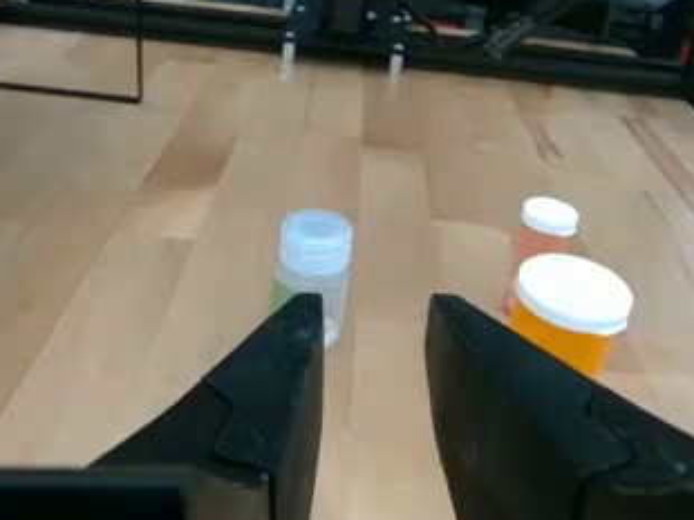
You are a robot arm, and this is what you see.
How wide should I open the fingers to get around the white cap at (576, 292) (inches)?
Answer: 1.7 inches.
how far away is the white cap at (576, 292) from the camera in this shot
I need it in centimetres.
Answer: 28.3 centimetres.
